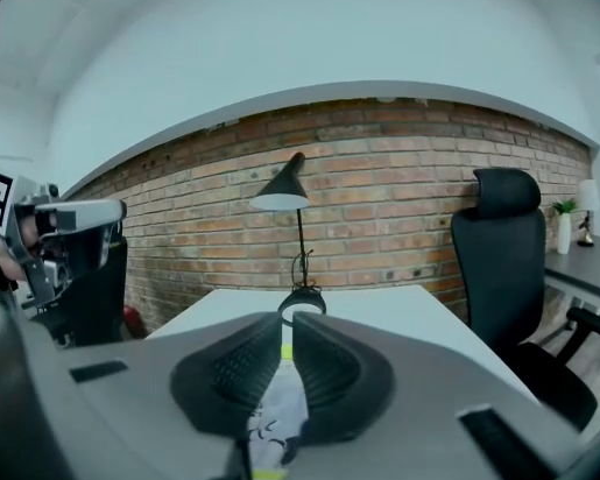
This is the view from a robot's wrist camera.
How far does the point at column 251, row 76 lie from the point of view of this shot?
43.3 cm

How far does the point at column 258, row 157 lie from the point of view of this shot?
61.7 cm

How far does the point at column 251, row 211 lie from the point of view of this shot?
65.4 cm

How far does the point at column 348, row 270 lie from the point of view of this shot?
64.5 cm

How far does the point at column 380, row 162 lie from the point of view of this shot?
57.1 cm

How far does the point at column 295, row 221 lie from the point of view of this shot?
64.0 cm

